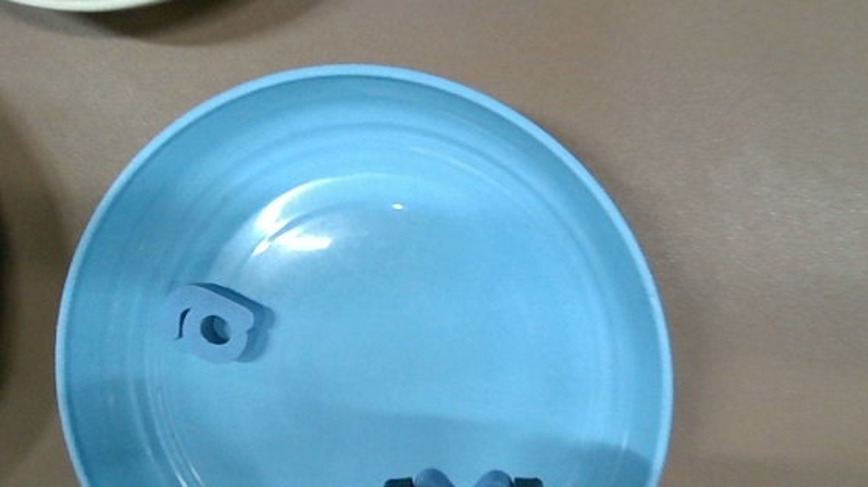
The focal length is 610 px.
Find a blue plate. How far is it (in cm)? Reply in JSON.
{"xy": [470, 211], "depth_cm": 20.3}
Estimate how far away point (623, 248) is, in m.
0.180
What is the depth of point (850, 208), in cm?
19.9
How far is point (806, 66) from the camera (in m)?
0.196
